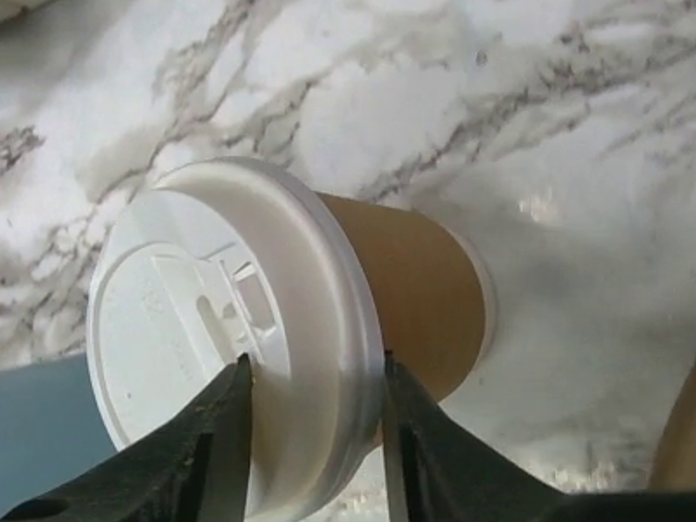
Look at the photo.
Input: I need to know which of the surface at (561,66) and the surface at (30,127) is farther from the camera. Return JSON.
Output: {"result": "surface at (30,127)"}
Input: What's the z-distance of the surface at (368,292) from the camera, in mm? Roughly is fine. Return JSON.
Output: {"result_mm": 146}
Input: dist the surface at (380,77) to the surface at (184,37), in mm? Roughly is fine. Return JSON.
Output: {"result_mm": 92}
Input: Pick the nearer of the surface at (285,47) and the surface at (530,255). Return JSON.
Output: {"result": "surface at (530,255)"}
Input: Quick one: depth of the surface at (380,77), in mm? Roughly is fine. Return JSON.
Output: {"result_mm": 243}
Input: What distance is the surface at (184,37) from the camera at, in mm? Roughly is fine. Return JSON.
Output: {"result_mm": 283}
